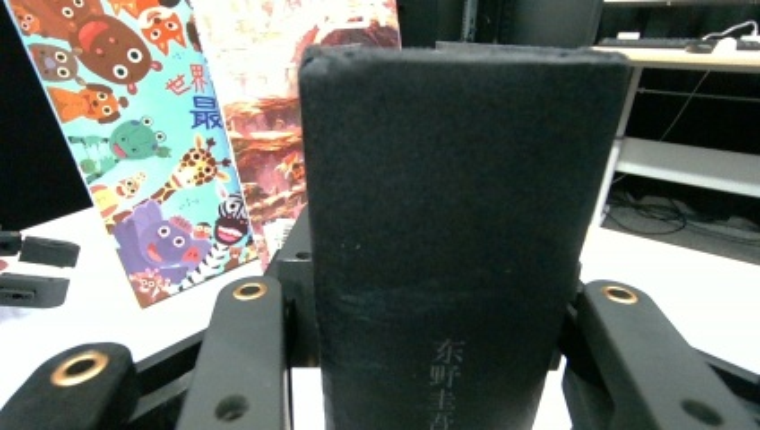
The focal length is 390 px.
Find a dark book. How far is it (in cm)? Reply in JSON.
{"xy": [457, 137], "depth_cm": 5.5}
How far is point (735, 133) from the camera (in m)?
1.521
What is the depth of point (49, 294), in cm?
29.4
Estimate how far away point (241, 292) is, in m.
0.076
